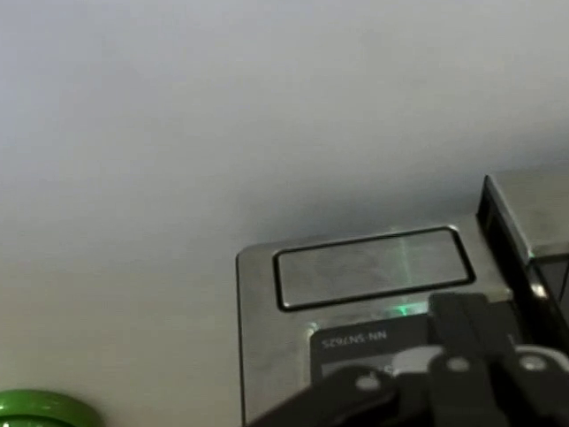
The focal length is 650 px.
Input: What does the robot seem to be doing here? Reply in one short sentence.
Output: It seems to be reaching toward the front of a silver appliance, perhaps to operate it.
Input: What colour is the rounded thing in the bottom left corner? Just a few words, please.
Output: Bright green
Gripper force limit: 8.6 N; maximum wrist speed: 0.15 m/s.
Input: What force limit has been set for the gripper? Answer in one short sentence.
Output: The gripper's force limit is set to 8.6 N.
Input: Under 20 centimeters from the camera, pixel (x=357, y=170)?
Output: No
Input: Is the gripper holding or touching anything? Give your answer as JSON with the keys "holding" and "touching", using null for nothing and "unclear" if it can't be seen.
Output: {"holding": null, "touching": "unclear"}
